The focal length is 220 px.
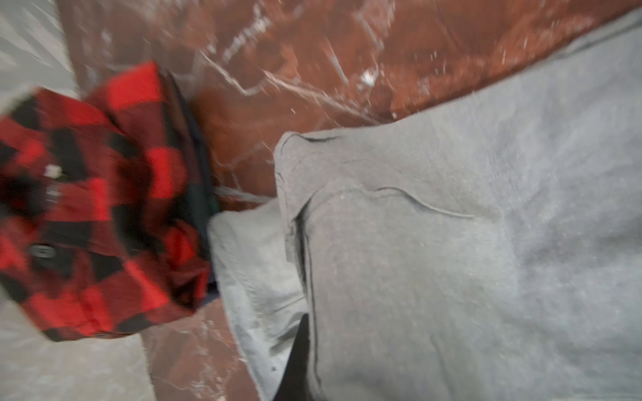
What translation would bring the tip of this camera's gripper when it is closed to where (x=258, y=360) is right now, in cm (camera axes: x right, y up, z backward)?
(-5.6, -8.7, -11.3)

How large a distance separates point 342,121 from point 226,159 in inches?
4.83

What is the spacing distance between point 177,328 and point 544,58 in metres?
0.417

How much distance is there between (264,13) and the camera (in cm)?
19.2

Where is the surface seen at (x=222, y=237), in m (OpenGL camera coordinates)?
(-0.089, -0.032, -0.205)

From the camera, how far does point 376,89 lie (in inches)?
6.54

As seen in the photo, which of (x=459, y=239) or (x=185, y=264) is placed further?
(x=185, y=264)

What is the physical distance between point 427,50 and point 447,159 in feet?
0.231

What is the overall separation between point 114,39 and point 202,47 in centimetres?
13.9

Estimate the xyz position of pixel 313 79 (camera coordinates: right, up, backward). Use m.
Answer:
(-0.006, 0.092, -0.183)

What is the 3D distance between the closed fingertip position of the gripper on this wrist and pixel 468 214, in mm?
114

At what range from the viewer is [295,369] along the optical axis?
2.57 inches

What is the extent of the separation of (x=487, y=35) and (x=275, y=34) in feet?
0.507

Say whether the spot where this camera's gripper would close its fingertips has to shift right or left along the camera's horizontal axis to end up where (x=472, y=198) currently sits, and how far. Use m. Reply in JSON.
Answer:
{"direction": "right", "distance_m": 0.098}

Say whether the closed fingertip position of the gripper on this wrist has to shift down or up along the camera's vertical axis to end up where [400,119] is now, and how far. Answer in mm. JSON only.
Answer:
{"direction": "up", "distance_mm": 105}

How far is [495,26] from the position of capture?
0.138 metres

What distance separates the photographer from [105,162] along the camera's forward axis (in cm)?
16.2

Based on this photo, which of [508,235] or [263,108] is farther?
[263,108]

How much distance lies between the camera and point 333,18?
0.563ft

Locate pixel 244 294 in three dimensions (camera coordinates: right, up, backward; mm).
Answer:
(-69, -81, -206)

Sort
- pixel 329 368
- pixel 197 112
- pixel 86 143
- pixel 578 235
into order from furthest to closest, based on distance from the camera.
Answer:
pixel 197 112 > pixel 86 143 > pixel 578 235 > pixel 329 368

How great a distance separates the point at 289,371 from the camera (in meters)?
0.065

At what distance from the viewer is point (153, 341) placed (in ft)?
1.005

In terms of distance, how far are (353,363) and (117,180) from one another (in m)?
0.189

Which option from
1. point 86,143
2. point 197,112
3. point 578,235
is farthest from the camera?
point 197,112

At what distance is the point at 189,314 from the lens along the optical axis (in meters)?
0.176

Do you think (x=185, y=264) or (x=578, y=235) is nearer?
(x=578, y=235)
